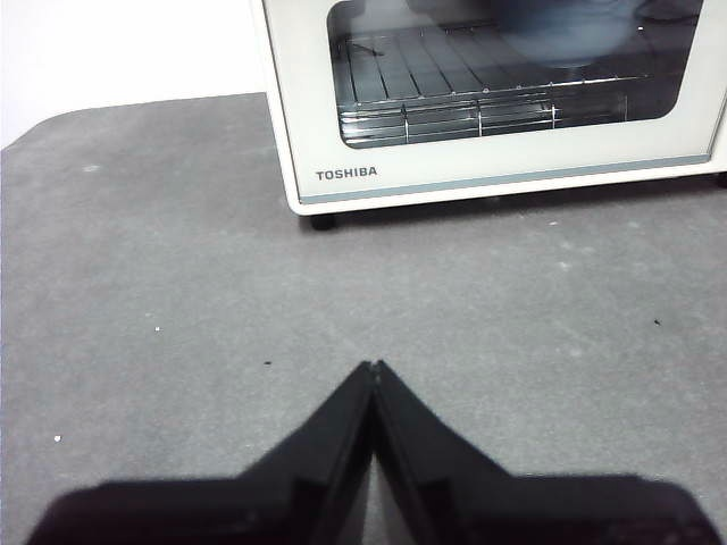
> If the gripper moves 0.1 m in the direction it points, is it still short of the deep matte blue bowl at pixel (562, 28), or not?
Yes
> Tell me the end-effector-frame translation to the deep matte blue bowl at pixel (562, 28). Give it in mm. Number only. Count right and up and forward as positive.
114, 100, 227
